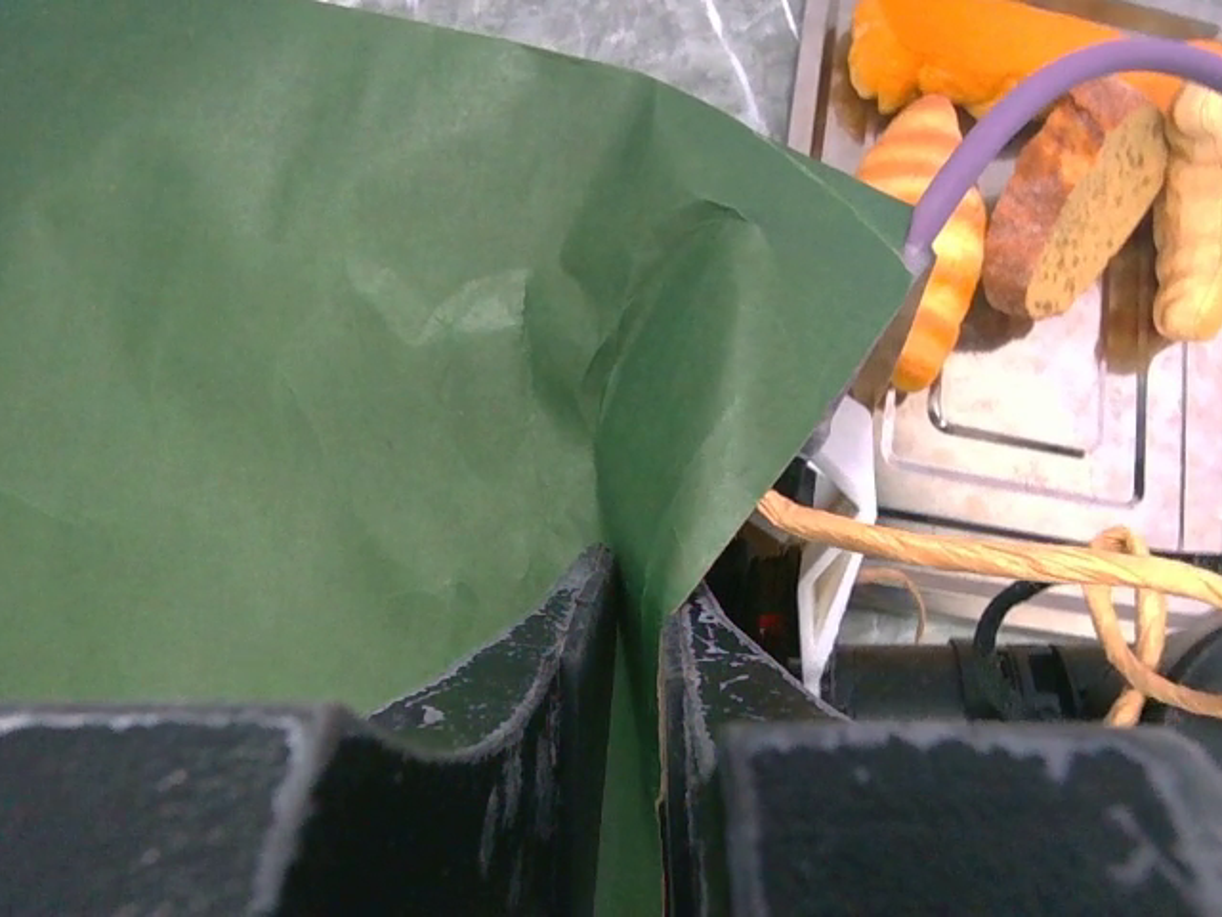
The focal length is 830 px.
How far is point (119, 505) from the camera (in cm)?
25.0
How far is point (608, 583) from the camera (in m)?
0.123
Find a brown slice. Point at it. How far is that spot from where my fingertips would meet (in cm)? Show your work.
Where the fingertips would meet: at (639, 560), depth ≈ 14.9 cm
Brown slice: at (1089, 167), depth ≈ 34.8 cm
Forward = object depth - fingertip depth = 34.8 - 14.9 = 19.9 cm
Right of the fingertips ≈ 18.3 cm
Down from the fingertips ≈ -14.3 cm
Distance = sqrt(forward^2 + right^2 + down^2) = sqrt(19.9^2 + 18.3^2 + (-14.3)^2) = 30.6 cm
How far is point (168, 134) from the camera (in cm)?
26.3
